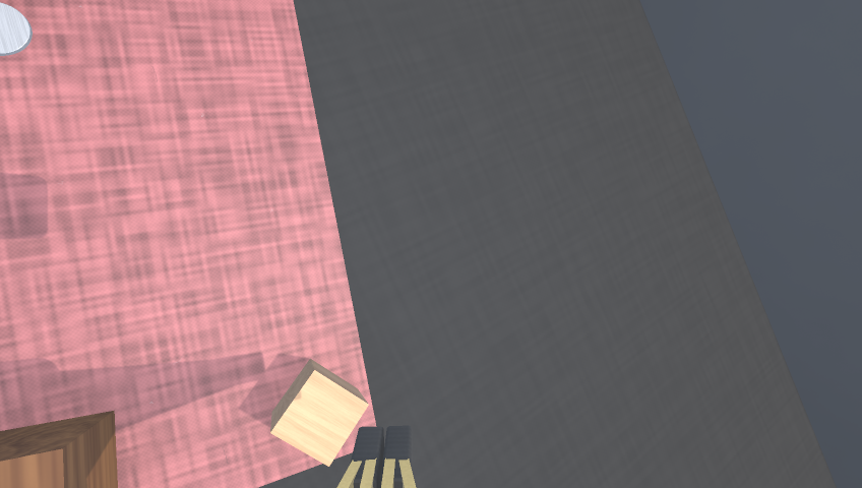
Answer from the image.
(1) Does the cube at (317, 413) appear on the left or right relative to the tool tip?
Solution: left
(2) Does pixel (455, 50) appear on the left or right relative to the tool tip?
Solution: right
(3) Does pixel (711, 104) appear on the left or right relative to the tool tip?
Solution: right
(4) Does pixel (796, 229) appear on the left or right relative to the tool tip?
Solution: right
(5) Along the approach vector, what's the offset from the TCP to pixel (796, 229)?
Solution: around 7.6 in
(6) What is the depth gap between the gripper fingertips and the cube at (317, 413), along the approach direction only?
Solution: around 1.8 in
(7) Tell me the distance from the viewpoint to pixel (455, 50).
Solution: around 9.6 in
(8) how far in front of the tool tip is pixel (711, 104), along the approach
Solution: around 8.8 in
